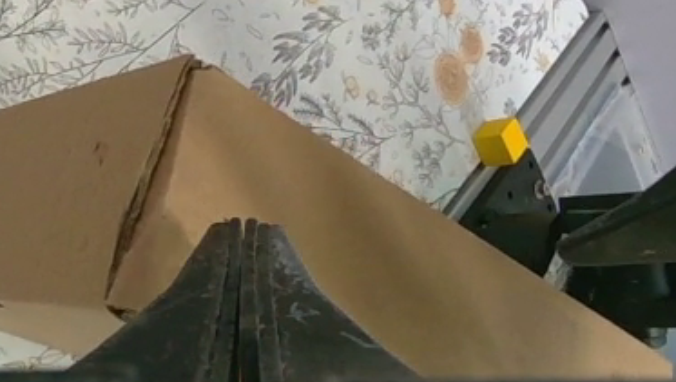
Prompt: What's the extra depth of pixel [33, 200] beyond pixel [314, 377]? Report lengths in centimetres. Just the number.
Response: 11.9

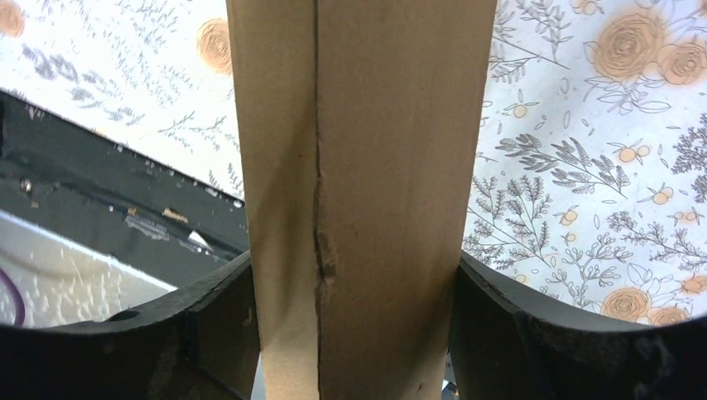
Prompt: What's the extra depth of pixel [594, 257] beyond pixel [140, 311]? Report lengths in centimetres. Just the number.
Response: 22.8

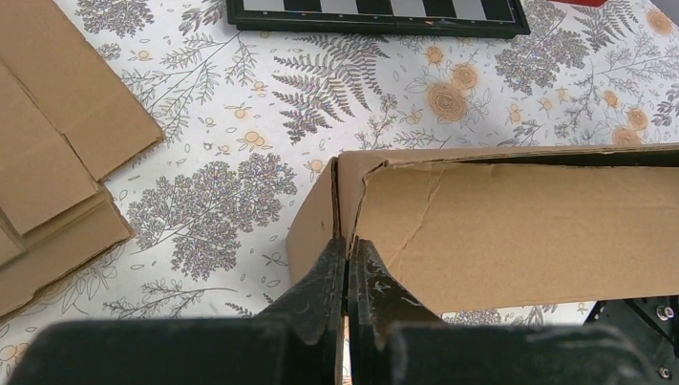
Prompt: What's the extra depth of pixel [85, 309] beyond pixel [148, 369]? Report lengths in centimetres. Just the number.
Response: 25.7

